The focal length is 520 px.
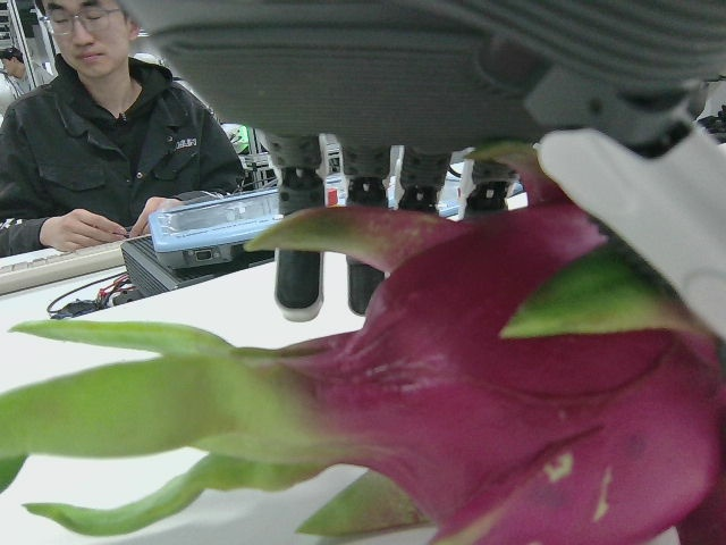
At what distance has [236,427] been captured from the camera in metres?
0.10

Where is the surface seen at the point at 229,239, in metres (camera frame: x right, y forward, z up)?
(-0.131, 0.506, 0.030)

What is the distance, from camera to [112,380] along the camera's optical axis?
0.09 m

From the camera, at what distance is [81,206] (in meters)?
1.04

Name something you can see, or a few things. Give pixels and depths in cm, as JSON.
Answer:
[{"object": "fruit", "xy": [511, 399], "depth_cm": 8.8}]

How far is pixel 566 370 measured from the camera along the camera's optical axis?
0.09 metres

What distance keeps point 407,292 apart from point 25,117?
1.18 m

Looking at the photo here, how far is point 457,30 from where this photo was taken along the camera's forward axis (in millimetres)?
72

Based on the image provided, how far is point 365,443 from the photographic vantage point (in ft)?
0.32

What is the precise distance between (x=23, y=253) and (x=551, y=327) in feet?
3.47

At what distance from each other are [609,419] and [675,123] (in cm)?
4.6

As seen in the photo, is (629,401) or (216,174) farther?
(216,174)

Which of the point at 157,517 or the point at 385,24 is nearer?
the point at 385,24

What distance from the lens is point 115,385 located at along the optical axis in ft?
0.30

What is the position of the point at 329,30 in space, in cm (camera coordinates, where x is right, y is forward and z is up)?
(-0.5, 7.4, 3.4)

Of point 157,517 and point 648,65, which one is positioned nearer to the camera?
point 648,65

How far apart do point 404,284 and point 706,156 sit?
0.05m

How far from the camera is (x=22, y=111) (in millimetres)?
1020
